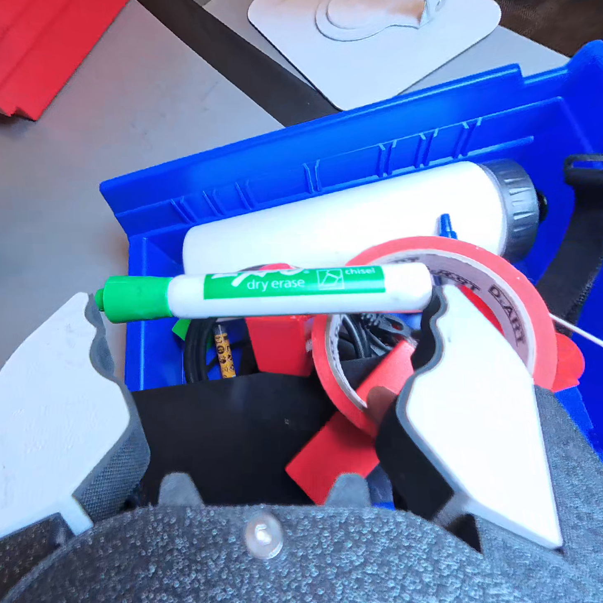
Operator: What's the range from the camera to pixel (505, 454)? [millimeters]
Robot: 69 mm
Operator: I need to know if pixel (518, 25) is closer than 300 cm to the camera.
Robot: Yes
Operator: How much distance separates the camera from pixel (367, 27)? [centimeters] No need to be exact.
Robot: 33 cm
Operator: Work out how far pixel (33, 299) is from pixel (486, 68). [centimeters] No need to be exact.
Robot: 47 cm
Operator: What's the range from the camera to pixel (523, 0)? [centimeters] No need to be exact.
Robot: 125 cm
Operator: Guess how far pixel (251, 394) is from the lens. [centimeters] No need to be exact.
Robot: 19 cm
